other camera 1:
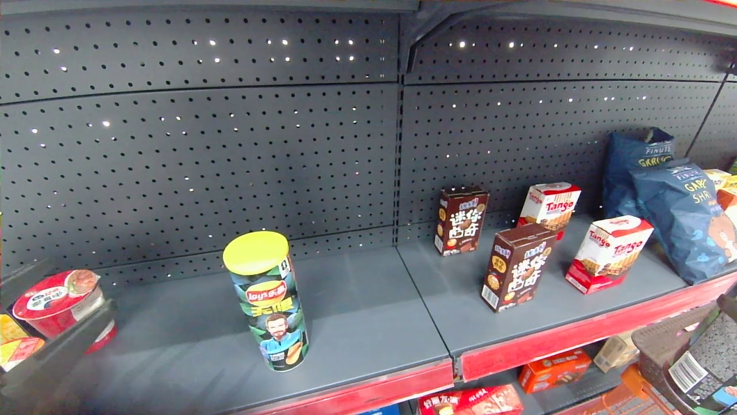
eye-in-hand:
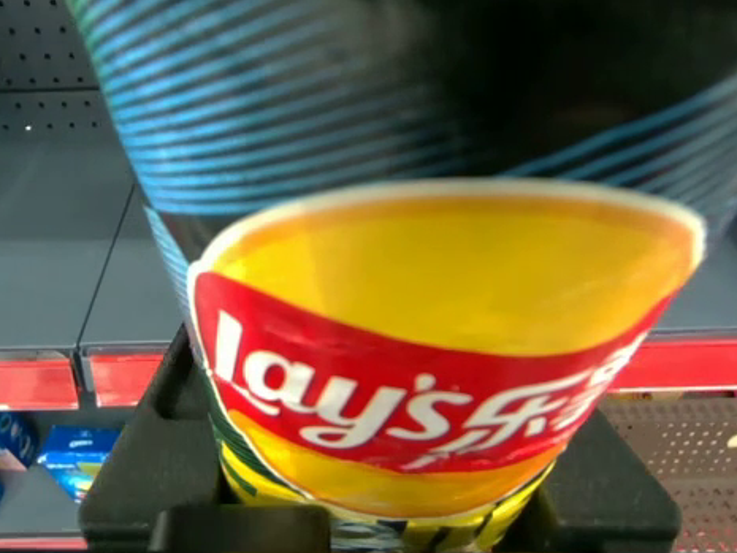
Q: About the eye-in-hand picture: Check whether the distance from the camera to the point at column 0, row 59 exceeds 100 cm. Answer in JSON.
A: {"estimate": false}
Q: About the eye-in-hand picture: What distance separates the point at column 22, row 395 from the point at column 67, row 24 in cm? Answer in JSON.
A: {"estimate_cm": 35.2}
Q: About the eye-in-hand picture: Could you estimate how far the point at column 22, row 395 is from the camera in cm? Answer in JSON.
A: {"estimate_cm": 38.1}
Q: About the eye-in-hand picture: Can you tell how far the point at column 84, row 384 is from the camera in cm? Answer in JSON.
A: {"estimate_cm": 38.2}
